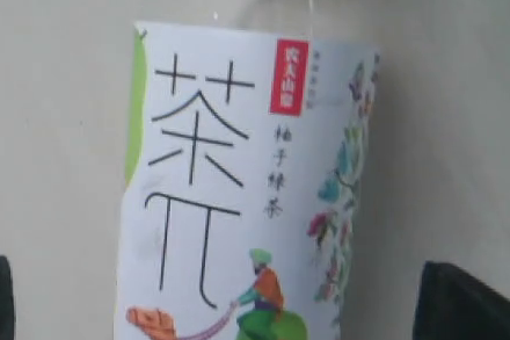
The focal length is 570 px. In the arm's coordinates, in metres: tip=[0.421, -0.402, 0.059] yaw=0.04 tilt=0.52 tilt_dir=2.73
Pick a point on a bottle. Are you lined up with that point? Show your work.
Bottle: at (241, 245)
Spot straight below the gripper: (254, 275)
Offset right in the image: about -0.004 m
Offset up in the image: about 0.007 m
Image right, in the arm's axes = (cos(yaw), sin(yaw)) = (cos(0.04), sin(0.04)) = (0.999, 0.040)
Image up, in the arm's axes = (-sin(yaw), cos(yaw)) = (-0.040, 0.999)
Move = offset right * image right + offset up * image up = -0.004 * (0.999, 0.040) + 0.007 * (-0.040, 0.999) = (-0.004, 0.007) m
Goal = tip + move = (0.421, -0.402) + (-0.004, 0.007) = (0.417, -0.395) m
Length of the move = sqrt((-0.004)^2 + 0.007^2) = 0.008 m
Lined up (within 0.02 m)? 0.008 < 0.02, so yes
